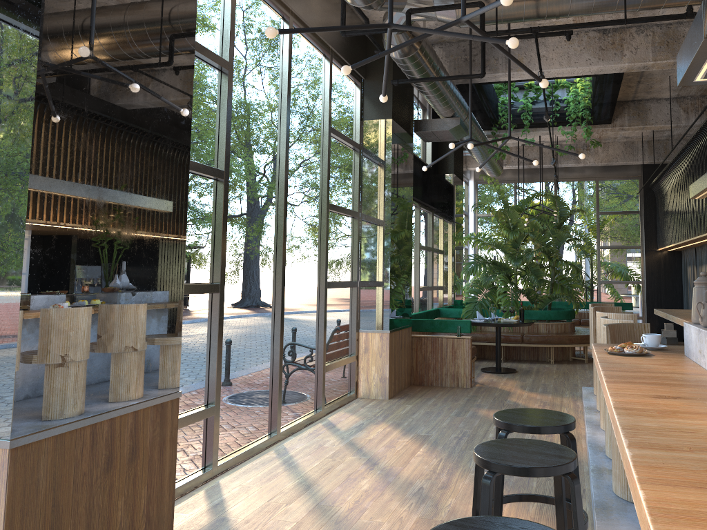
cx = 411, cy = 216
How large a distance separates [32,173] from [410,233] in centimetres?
587

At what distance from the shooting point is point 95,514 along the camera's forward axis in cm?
269

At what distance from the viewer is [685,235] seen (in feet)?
34.8

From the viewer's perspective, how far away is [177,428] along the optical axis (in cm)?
326

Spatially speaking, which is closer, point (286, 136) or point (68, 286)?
point (68, 286)

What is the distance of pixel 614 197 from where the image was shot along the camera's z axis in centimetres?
1451

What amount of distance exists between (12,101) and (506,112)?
27.8ft

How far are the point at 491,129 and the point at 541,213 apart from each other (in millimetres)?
3475

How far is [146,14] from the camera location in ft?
10.1

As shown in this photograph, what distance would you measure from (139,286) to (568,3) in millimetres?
3769

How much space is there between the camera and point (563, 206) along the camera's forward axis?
446 inches

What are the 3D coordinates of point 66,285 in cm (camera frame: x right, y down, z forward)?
(-144, 29, 256)

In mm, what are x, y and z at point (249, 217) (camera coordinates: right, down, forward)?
(-1297, 14, 4897)

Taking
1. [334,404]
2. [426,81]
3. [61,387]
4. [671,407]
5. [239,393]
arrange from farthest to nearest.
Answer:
[334,404] > [426,81] > [239,393] > [61,387] > [671,407]

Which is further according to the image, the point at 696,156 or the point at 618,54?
the point at 696,156

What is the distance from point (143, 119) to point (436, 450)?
135 inches

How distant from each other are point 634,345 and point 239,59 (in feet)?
11.7

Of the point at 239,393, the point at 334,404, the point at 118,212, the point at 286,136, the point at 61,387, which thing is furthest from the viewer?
the point at 334,404

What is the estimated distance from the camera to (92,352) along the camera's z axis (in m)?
2.69

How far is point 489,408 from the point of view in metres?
6.55

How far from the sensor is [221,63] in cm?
443

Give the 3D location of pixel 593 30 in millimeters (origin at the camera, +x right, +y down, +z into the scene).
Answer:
(2231, -2283, 7548)

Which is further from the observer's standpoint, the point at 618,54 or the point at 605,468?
the point at 618,54
